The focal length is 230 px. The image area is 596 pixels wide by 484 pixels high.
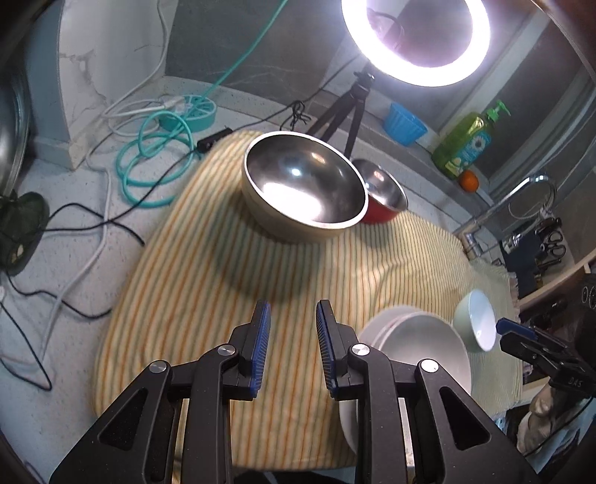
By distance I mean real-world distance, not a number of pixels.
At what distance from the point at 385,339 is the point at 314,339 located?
73 millimetres

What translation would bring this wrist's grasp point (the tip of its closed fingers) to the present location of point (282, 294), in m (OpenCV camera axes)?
(-0.012, 0.014, 0.105)

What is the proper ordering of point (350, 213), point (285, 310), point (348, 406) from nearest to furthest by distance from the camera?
point (348, 406), point (285, 310), point (350, 213)

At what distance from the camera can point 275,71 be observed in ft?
1.190

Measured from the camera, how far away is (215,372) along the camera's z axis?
6.9cm

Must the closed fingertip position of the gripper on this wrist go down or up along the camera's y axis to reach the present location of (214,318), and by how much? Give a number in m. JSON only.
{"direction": "down", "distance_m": 0.031}

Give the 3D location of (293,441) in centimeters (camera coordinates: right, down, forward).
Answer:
(-0.1, 18.5, 16.1)

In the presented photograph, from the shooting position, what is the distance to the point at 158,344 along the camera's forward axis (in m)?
0.165

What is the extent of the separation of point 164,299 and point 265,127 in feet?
1.302

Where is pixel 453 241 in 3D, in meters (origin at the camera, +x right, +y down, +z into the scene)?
(0.367, -0.013, 0.437)

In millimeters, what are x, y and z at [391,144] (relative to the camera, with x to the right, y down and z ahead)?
(225, -240, 461)

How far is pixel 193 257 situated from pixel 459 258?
1.686 ft

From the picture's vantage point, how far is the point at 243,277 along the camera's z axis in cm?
22.9

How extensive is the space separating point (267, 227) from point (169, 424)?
0.195 meters

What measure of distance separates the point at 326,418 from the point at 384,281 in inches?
7.45

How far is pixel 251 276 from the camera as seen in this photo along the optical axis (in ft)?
0.761

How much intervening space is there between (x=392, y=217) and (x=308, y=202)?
5.10 inches

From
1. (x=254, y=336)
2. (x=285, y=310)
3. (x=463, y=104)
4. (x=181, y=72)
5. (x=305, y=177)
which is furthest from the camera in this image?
(x=463, y=104)

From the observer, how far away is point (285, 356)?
0.204m

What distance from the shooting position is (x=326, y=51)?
0.314 metres

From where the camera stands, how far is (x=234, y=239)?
0.801 ft

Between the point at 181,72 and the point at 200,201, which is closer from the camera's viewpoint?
the point at 200,201

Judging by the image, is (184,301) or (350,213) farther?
(350,213)

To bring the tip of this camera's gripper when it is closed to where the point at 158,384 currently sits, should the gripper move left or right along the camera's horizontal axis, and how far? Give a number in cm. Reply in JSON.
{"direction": "left", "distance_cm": 4.6}

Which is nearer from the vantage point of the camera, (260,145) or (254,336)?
(254,336)

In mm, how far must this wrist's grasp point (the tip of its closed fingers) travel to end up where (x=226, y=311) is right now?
102

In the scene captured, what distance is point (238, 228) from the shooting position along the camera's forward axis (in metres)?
0.252
